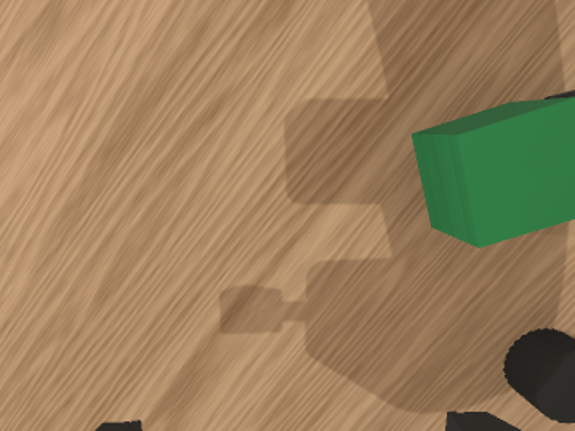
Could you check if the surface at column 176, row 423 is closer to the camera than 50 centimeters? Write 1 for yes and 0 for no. 1
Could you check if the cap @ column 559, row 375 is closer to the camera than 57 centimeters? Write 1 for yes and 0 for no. 1
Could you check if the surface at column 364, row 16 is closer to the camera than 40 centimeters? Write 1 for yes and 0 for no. 1
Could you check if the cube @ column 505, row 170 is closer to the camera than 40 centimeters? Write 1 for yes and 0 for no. 1
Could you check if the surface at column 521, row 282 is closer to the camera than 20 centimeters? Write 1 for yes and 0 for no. 0
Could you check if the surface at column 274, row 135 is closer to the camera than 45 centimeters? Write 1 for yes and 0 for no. 1
